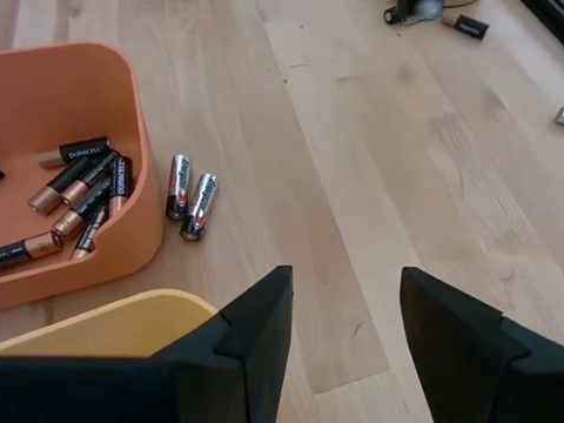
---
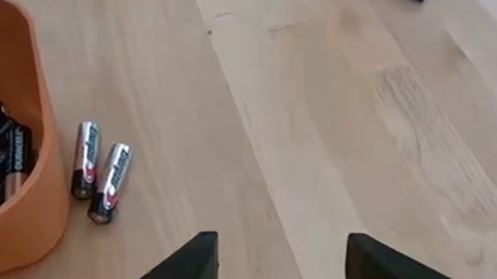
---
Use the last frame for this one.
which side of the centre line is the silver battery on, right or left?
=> Left
